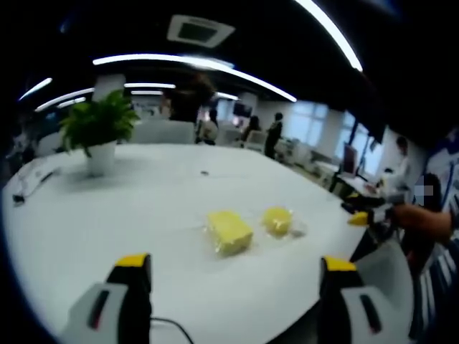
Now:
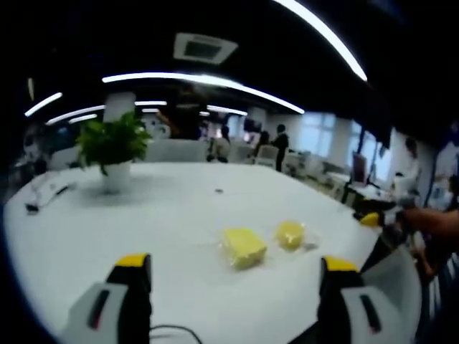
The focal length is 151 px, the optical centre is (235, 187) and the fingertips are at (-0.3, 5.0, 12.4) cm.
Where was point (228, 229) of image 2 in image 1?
[214, 214]
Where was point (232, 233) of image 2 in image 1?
[217, 218]
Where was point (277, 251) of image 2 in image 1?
[265, 237]
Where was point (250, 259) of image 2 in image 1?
[236, 245]
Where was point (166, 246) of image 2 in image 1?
[149, 231]
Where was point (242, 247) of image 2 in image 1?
[228, 233]
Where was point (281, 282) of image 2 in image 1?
[268, 270]
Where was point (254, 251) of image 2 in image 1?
[240, 236]
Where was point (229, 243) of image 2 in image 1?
[214, 228]
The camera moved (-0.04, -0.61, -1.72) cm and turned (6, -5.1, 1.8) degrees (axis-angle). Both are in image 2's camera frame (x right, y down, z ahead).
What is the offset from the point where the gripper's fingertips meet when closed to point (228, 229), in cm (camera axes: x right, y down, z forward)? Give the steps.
In image 1: (214, 214)
Lens distortion: small
Without the rotation = (214, 214) rotated by (-6, 5.1, -1.8) degrees = (228, 231)
Disparity in y = 231 − 229 = 2 px, too small to triangulate
Depth ≈ 33.9 cm
Right of the camera ≈ -1.6 cm
Down from the camera ≈ 9.9 cm
From the fingertips = (right, down, depth) − fingertips = (-1.6, 9.9, 33.9) − (-0.3, 5.0, 12.4) = (-1.3, 4.9, 21.5) cm
Is that point where the fingertips would close? no
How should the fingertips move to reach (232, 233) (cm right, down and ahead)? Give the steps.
In image 1: (217, 218)
Lens distortion: small
Without the rotation = (217, 218) rotated by (-6, 5.1, -1.8) degrees = (231, 235)
Disparity in y = 235 − 233 = 2 px, too small to triangulate
Depth ≈ 32.8 cm
Right of the camera ≈ -0.8 cm
Down from the camera ≈ 10.4 cm
From the fingertips = (right, down, depth) − fingertips = (-0.8, 10.4, 32.8) − (-0.3, 5.0, 12.4) = (-0.5, 5.4, 20.4) cm
Is that point where the fingertips would close? no
